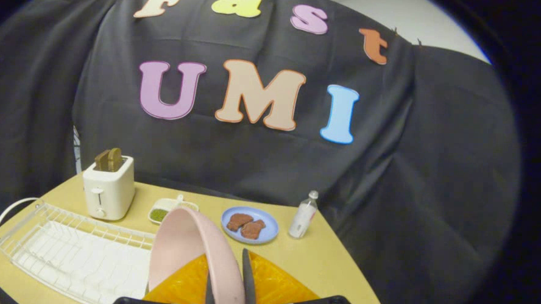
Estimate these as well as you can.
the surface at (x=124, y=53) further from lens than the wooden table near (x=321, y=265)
yes
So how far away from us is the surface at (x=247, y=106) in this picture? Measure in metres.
0.845 m
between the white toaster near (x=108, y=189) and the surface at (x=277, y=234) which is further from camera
the surface at (x=277, y=234)
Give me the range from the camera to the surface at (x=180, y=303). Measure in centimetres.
5.6 cm
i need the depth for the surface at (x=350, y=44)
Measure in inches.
32.6 in
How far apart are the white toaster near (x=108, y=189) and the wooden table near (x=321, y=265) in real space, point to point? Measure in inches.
27.4 in
